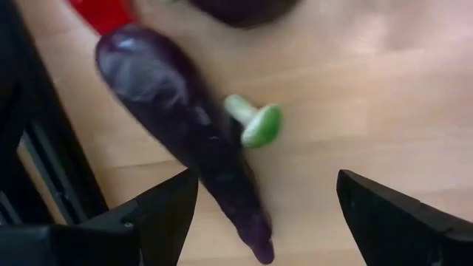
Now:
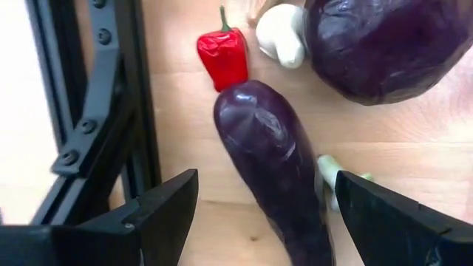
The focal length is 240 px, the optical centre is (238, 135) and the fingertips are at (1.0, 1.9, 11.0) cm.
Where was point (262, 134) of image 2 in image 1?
[146, 79]
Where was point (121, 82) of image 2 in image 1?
out of view
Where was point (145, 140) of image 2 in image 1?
[43, 109]
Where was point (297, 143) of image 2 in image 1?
[190, 84]
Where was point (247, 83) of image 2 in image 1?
[124, 28]
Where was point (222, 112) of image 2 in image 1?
[102, 62]
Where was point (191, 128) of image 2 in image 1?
[96, 91]
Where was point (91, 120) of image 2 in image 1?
out of view
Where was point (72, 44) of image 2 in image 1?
out of view
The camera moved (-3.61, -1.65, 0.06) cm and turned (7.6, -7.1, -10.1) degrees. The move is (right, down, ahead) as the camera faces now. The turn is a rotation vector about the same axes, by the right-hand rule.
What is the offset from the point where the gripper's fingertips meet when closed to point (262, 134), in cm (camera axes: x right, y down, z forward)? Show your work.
In image 1: (146, 79)
Lens distortion: small
With the camera's turn undone = (146, 79) rotated by (-7.6, 7.1, 10.1) degrees = (188, 101)
Parallax in x = 188 - 262 = -74 px
Pixels from centre = 188 - 238 = -50 px
Depth = (focal length * move right - pixels from centre * move ahead) / parallax = (240 * (-3.61) - (-50) * 0.06) / (-74) = (-866.4 - (-3)) / (-74) = -863.4 / (-74) = 11.7 cm
Right of the camera = (x - centre x) * depth / focal length = (262 - 238) * 11.7 / 240 = 1.2 cm
Down from the camera = (y - centre y) * depth / focal length = (134 - 135) * 11.7 / 240 = 0.0 cm
Offset = (right, down, depth) - fingertips = (1.2, 0.0, 11.7) - (1.0, 1.9, 11.0) = (0.2, -1.9, 0.7) cm
Between the fingers? maybe
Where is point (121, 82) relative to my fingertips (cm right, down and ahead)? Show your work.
In image 1: out of view, so can't triangulate
Estimated depth: about 14.9 cm
Right of the camera = (x - centre x) * depth / focal length = (121 - 238) * 14.9 / 240 = -7.3 cm
Down from the camera = (y - centre y) * depth / focal length = (82 - 135) * 14.9 / 240 = -3.3 cm
Offset = (right, down, depth) - fingertips = (-7.3, -3.3, 14.9) - (1.0, 1.9, 11.0) = (-8.3, -5.2, 3.9) cm
Between the fingers? no
